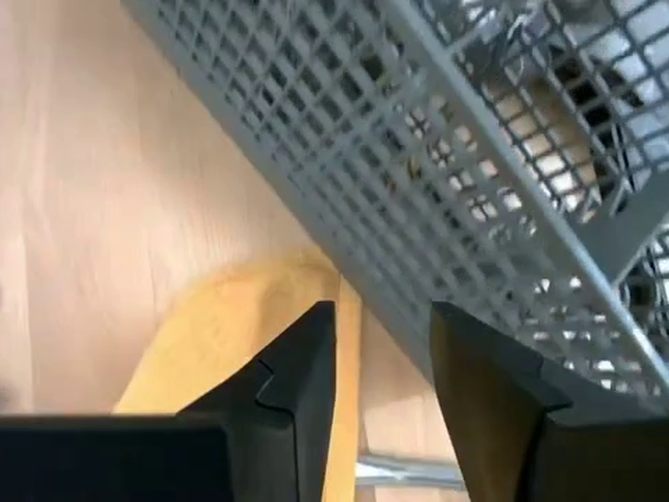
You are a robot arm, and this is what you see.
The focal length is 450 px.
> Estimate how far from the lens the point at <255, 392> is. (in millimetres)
approx. 63 millimetres
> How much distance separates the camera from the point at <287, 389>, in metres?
approx. 0.064 metres
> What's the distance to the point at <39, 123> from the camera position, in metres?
approx. 0.195 metres
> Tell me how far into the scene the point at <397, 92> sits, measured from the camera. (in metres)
approx. 0.143 metres
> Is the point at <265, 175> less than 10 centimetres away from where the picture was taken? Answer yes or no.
no
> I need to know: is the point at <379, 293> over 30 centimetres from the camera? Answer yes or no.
no
